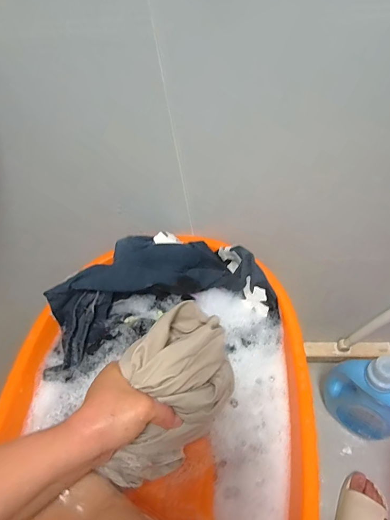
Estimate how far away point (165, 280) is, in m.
0.526
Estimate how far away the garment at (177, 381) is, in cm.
37.3
